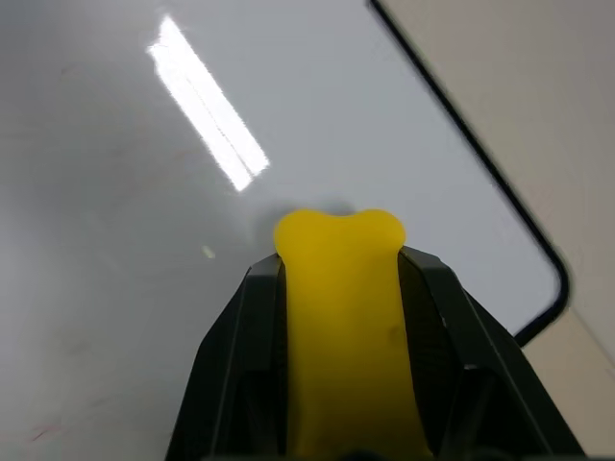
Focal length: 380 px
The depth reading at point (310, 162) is 4.5 inches.
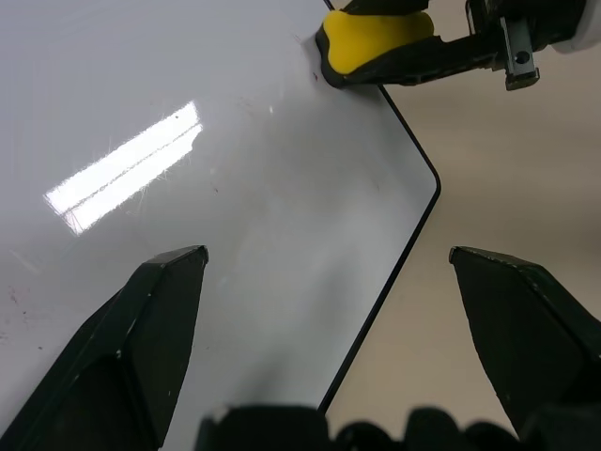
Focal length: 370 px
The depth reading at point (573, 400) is 2.4 inches.
